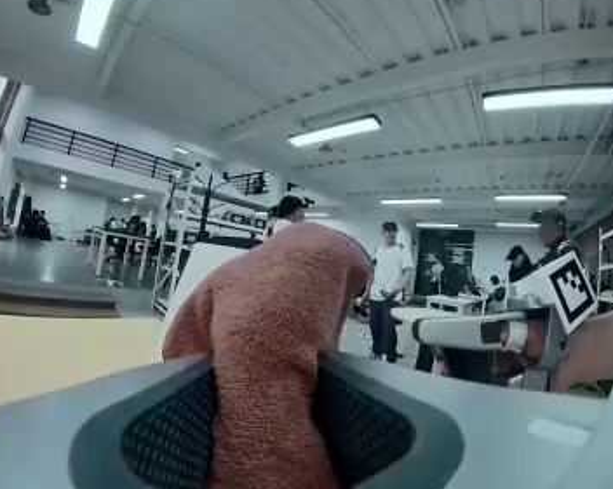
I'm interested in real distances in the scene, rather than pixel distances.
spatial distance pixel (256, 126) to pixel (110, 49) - 2.0 meters
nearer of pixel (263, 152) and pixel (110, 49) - pixel (110, 49)
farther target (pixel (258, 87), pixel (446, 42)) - pixel (258, 87)
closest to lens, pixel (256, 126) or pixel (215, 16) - pixel (215, 16)
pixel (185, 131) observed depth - 3.4 meters
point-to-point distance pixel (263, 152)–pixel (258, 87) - 1.7 meters
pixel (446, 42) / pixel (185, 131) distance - 3.4 meters
